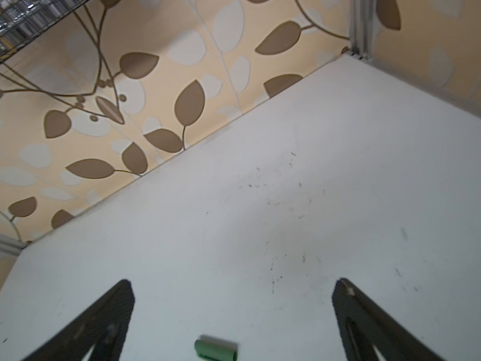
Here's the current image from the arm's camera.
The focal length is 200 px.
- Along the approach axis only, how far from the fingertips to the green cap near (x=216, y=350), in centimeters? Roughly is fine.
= 7
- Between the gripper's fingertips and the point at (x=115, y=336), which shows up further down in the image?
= the point at (x=115, y=336)
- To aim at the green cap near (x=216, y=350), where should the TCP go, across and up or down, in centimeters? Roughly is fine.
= 2 left / 20 down
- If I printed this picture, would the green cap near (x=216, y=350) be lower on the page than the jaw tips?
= yes
